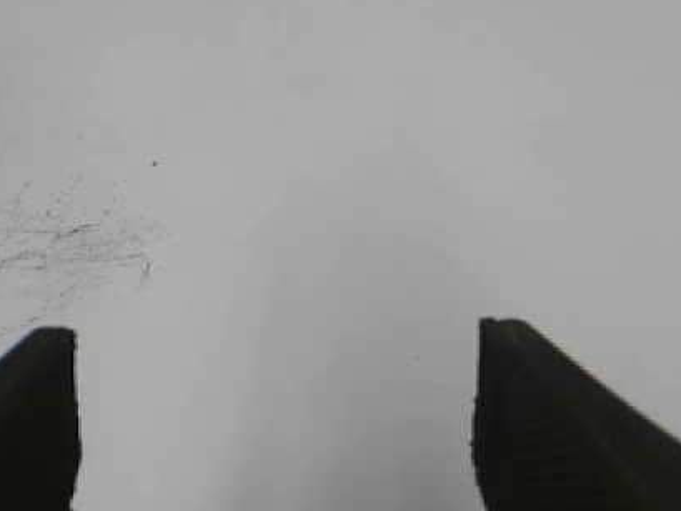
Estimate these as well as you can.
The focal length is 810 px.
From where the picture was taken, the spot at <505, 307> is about 40.4 centimeters away.
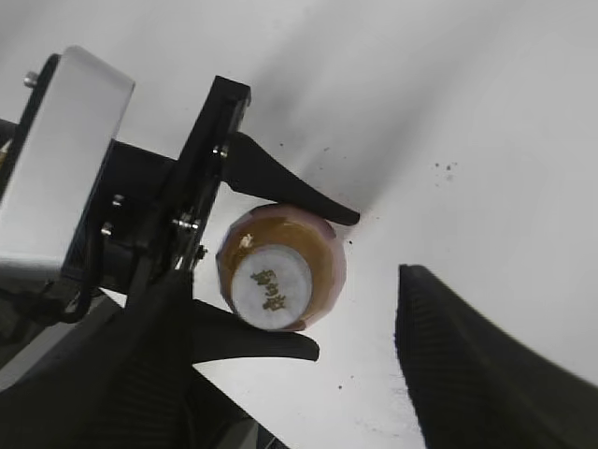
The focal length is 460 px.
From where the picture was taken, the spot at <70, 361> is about 7.8 centimeters away.
